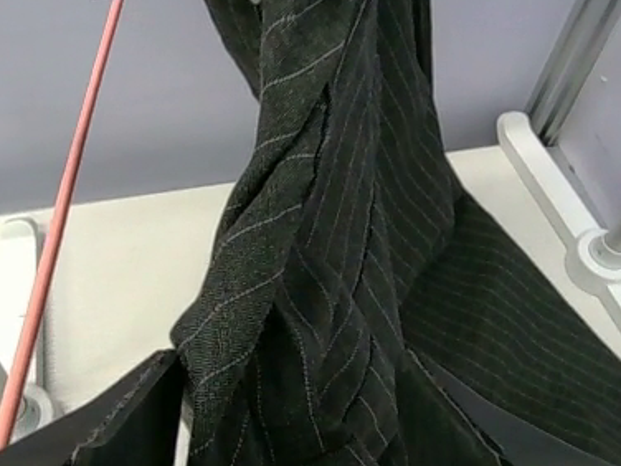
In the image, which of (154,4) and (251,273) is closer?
(251,273)

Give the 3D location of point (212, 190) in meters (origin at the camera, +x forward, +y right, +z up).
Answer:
(0.633, -0.096, 0.040)

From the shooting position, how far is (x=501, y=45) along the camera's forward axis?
2.081 ft

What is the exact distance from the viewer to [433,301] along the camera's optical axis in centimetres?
50.0

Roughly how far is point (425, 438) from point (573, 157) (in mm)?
642

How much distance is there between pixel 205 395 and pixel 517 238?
556 millimetres

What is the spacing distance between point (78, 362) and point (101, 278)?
81 mm

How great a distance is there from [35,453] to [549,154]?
2.308 ft

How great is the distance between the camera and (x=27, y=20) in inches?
19.10

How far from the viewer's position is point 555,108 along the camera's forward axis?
69.2 centimetres

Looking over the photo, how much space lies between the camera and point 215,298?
0.122 meters

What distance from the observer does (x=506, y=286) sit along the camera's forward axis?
0.521 meters

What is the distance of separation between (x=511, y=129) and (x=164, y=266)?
382 mm

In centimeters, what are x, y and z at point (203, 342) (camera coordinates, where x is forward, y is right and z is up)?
(12.0, -2.0, -2.1)

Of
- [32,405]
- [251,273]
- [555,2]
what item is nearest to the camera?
[251,273]

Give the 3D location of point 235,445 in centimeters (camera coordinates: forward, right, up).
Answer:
(12.3, -1.5, -4.1)

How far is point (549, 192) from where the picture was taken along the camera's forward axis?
2.101ft

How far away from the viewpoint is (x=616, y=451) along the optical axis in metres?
0.475

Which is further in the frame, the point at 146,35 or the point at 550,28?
the point at 550,28

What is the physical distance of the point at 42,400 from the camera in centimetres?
46.9

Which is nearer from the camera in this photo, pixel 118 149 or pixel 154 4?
pixel 154 4

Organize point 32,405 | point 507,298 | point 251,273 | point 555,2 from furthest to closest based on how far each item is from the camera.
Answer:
point 555,2 > point 507,298 > point 32,405 > point 251,273

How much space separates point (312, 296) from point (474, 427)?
0.202 ft
